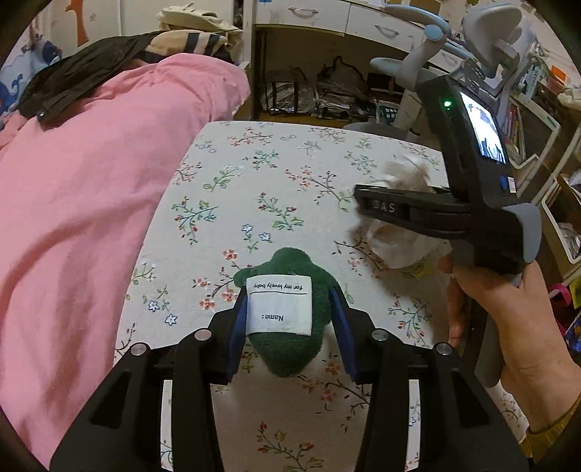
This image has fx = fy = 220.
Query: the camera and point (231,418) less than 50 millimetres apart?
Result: No.
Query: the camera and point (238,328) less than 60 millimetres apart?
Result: No.
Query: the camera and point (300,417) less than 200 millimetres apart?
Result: Yes.
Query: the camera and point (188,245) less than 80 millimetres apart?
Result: No.
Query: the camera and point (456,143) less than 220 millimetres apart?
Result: Yes.
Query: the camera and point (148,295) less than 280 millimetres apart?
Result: Yes.
